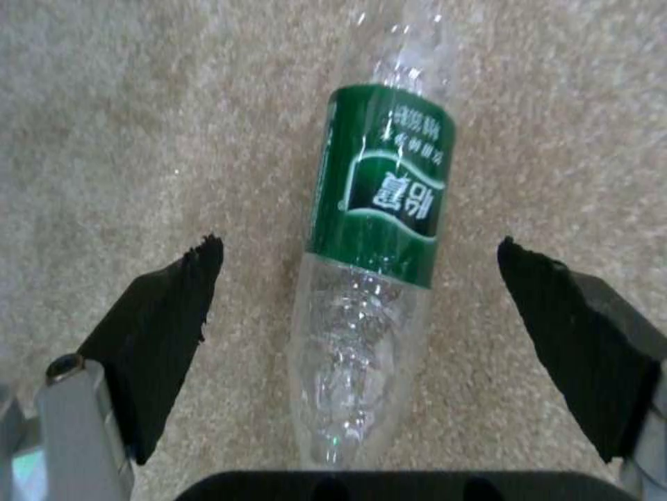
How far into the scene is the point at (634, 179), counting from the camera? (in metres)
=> 0.154
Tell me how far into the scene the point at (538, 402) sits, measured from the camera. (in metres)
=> 0.152
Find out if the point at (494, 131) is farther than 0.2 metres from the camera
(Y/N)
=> N.
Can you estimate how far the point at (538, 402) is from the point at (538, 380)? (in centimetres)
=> 0.7
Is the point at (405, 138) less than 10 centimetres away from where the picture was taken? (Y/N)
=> N.
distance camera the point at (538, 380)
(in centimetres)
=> 15.3
